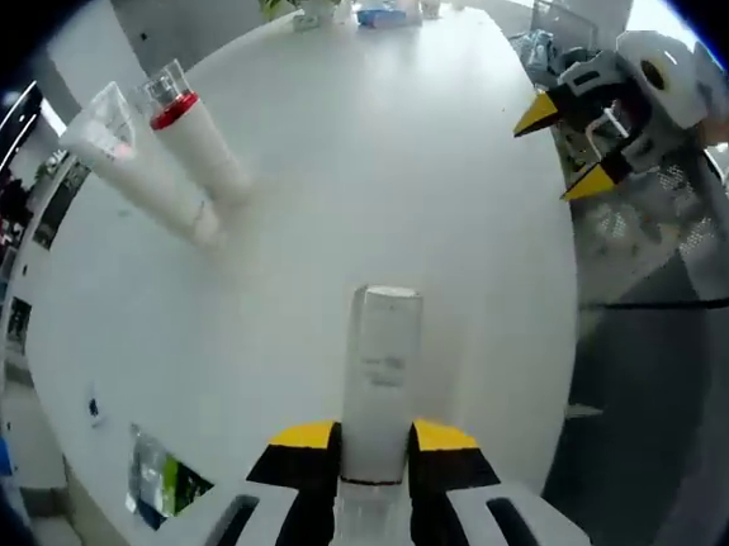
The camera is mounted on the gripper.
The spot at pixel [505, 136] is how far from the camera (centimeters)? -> 26.1
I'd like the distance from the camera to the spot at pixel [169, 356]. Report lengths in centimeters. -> 19.2
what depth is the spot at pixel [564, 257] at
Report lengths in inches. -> 7.5
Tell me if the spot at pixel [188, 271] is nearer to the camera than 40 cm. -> Yep.
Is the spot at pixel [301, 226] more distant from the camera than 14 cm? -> Yep.
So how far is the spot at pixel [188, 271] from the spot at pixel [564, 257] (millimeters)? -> 356
